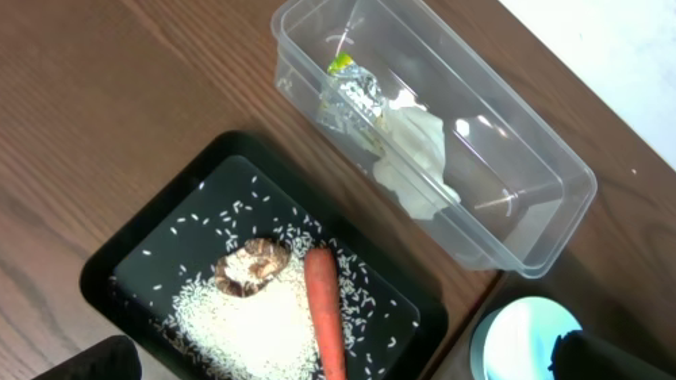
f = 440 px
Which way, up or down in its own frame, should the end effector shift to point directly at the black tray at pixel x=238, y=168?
down
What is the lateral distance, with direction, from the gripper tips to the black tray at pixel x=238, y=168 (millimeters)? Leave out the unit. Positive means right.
-104
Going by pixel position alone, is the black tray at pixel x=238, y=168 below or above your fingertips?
above
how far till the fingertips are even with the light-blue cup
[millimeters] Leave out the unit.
274
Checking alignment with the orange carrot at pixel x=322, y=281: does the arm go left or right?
left
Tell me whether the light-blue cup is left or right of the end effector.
right
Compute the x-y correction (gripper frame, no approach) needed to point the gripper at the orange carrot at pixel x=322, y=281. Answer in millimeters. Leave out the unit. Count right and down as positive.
(-23, 163)
